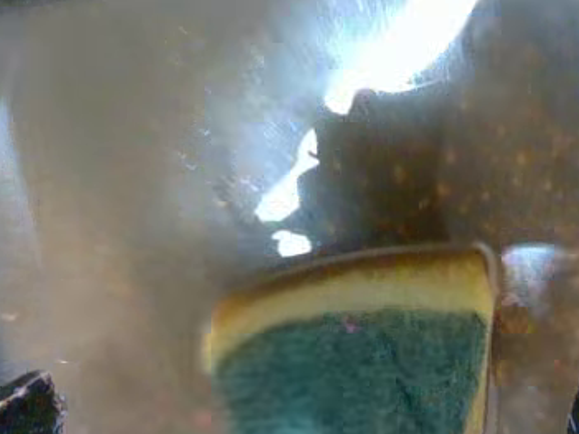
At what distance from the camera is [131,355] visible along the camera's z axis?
125mm

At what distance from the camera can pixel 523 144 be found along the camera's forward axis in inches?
4.16

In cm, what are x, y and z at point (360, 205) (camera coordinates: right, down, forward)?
(1.5, -0.2, 11.2)

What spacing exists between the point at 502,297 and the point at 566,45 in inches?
2.06

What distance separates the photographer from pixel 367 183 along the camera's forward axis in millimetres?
112

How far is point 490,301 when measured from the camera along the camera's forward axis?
0.110 m

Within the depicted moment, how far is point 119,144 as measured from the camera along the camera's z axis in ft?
0.389

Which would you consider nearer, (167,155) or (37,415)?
(37,415)

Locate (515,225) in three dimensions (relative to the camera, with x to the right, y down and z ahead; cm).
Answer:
(4.7, 0.2, 10.8)

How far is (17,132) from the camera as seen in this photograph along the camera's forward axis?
0.122 m

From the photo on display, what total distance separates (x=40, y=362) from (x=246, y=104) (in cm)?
7.8

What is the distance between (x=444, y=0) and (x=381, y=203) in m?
0.042

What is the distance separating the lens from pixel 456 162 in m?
0.108

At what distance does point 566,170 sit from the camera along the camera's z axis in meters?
0.105

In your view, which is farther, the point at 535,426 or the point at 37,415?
the point at 535,426

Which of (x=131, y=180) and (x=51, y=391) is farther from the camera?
(x=131, y=180)

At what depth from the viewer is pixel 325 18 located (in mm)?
108

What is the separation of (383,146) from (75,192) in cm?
6.9

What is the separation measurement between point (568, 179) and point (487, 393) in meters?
0.048

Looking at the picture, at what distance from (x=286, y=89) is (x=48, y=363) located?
84 millimetres

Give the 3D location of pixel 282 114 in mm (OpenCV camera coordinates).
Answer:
(-1, -22, 112)
